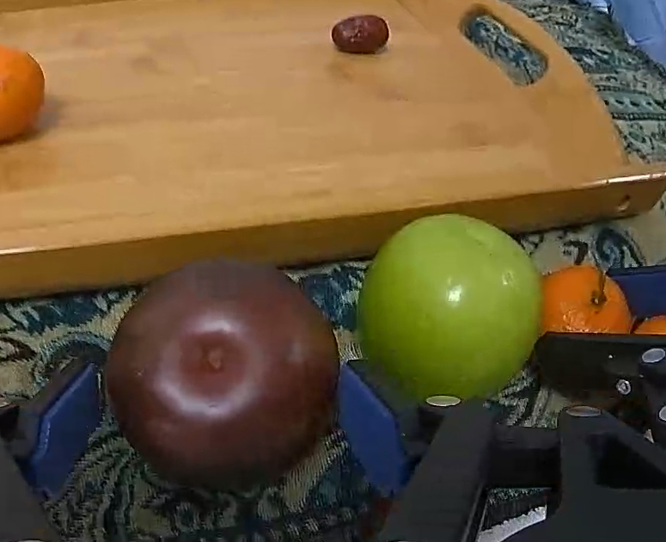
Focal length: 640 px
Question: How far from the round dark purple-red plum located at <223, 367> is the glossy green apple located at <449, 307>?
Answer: 0.069 m

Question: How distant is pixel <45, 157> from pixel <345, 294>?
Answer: 0.134 m

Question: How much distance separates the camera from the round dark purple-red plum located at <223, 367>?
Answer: 0.138 m

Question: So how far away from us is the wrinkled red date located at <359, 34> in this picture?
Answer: 0.331 m

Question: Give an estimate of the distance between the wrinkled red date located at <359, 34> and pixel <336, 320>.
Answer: 0.184 m

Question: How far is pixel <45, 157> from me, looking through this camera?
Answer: 0.242 m

